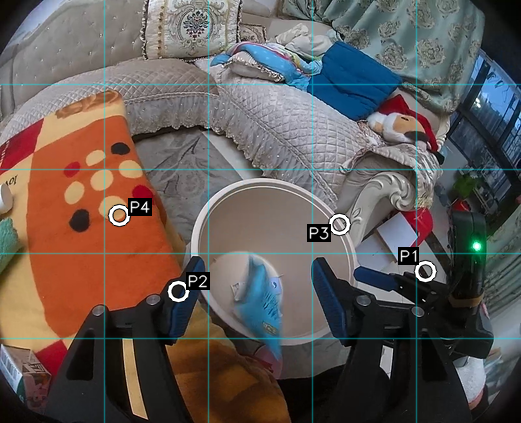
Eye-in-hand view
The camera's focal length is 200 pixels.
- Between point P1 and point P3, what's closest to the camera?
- point P3
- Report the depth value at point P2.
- about 8.5 cm
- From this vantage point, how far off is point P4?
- about 16.5 cm
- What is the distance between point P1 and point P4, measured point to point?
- about 143.3 cm
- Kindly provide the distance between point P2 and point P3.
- about 31.1 cm
